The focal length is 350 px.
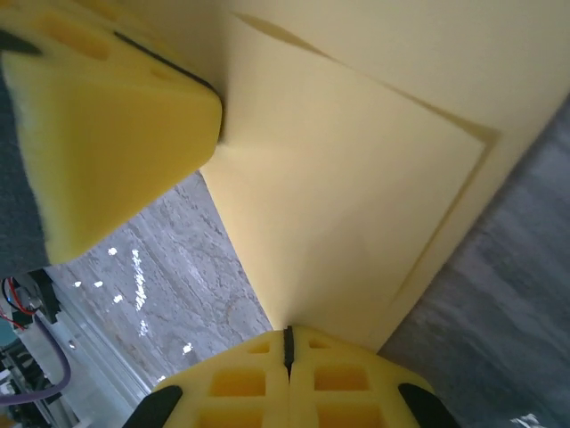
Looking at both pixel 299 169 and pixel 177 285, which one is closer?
pixel 299 169

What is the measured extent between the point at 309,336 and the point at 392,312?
2.3 centimetres

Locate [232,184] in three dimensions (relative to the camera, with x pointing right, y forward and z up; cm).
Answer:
(-1.3, 8.3, 0.7)

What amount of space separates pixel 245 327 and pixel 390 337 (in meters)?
0.052

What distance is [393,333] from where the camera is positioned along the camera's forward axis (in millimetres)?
72

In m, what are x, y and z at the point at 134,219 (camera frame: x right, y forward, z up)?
(-0.058, 0.131, -0.002)

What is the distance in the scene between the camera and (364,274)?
6.9 cm

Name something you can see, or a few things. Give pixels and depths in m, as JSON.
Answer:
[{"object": "doubled sheet", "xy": [356, 178], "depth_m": 0.062}]

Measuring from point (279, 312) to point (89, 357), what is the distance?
0.303m

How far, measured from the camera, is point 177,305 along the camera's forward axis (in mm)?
138

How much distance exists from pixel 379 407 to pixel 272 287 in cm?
4.1

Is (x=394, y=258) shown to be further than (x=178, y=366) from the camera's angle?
No

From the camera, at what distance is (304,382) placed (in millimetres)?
63

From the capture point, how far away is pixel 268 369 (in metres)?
0.069

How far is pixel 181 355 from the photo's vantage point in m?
0.160

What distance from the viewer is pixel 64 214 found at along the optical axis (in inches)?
2.12

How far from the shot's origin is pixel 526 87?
0.138ft

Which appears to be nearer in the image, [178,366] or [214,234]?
[214,234]
